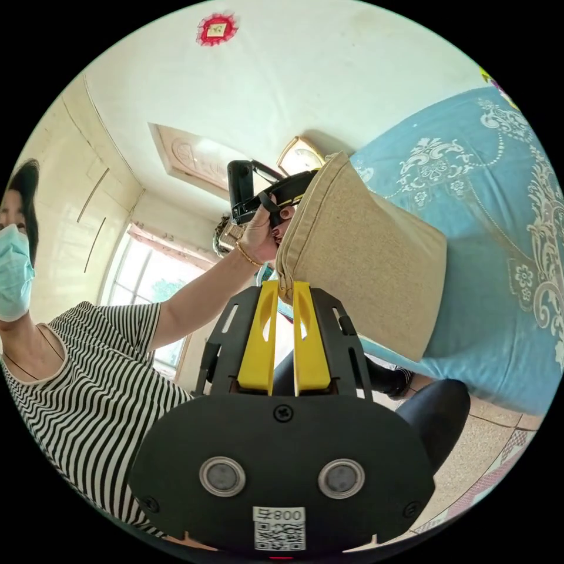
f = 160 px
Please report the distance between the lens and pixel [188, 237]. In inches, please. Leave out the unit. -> 100.6
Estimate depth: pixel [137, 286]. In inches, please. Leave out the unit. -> 98.0
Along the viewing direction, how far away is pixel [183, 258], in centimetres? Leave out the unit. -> 251.3
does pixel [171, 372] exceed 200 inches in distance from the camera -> No
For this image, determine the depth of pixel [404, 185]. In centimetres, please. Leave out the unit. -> 33.3
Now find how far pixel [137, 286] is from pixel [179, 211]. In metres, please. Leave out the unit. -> 1.663
